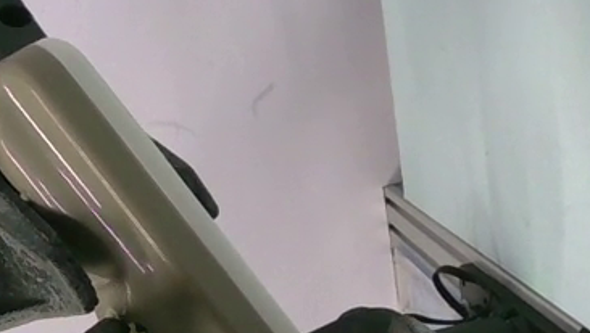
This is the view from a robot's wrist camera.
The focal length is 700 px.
### Find the distance between the spot at pixel [519, 108] and the camera.
17.2 inches

### For this image, determine the depth of the spot at pixel [255, 190].
29.1 inches

### camera to the spot at pixel [71, 94] distance pls
5.0 inches

### What is the depth value of the spot at pixel [577, 74]?
14.6 inches

### depth from camera for the spot at pixel [436, 227]
24.6 inches

### Give the 3D distance separating the spot at pixel [255, 190] and the spot at pixel [436, 227].
8.1 inches

